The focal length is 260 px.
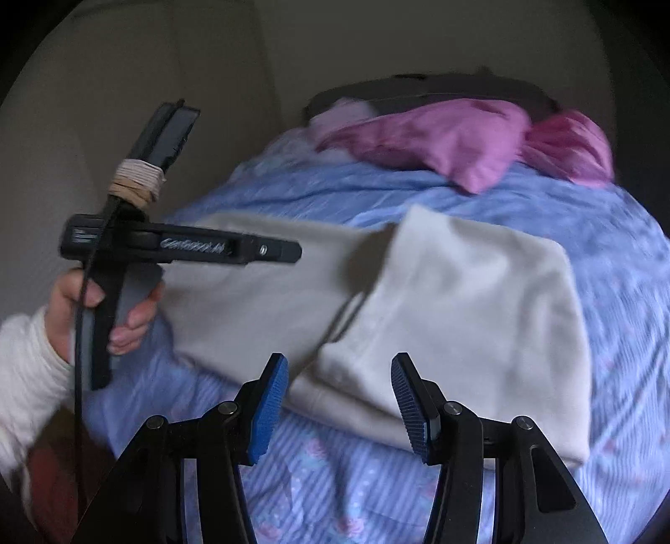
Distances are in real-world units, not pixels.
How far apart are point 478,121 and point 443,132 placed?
9.9cm

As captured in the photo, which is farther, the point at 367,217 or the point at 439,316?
the point at 367,217

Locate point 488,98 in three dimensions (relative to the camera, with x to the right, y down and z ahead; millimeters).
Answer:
(953, -1211, 1097)

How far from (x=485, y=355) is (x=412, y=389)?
0.460 feet

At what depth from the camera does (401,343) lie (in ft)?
0.671

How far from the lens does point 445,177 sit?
1.453ft

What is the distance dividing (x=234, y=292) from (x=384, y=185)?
35.2cm

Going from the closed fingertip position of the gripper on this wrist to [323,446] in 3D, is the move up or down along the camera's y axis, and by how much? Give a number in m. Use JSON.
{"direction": "down", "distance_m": 0.088}

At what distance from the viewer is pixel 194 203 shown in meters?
0.853

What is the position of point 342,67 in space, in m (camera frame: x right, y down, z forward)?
(0.028, -1.743, 1.478)

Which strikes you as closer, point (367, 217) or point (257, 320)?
point (257, 320)

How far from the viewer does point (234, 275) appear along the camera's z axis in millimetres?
345

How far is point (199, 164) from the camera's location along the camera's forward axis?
144.7 cm

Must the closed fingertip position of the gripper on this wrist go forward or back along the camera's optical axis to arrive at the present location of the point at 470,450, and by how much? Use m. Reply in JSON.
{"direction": "back", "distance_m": 0.075}

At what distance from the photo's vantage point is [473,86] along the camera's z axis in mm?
1123

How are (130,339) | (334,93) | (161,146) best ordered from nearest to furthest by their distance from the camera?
1. (161,146)
2. (130,339)
3. (334,93)

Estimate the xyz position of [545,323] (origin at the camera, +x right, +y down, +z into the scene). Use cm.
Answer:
(20.0, 3.5, 18.7)

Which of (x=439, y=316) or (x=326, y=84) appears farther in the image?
(x=326, y=84)

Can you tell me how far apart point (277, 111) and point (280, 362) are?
2.588 m

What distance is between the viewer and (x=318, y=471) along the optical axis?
158mm

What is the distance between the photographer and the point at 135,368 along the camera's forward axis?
0.268m

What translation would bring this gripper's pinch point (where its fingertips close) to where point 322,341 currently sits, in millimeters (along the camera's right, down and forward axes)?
(-16, 13, 101)

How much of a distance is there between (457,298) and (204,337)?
258 millimetres

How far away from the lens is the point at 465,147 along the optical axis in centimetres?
42.1

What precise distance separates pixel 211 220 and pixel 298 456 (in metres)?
0.444

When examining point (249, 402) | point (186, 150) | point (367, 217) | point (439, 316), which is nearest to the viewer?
point (249, 402)

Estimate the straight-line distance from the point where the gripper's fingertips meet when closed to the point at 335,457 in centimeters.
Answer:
9.9
